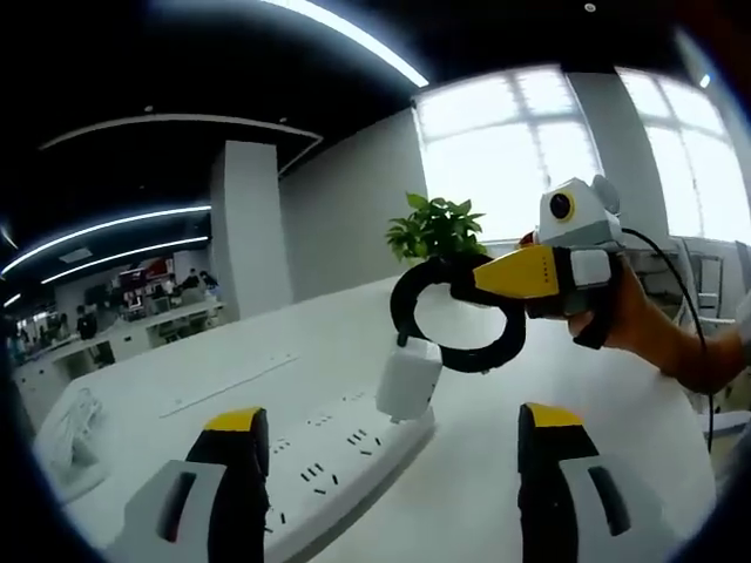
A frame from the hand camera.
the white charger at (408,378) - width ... 3 centimetres
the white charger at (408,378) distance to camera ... 14 centimetres
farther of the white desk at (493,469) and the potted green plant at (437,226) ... the potted green plant
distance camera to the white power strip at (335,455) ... 14 centimetres
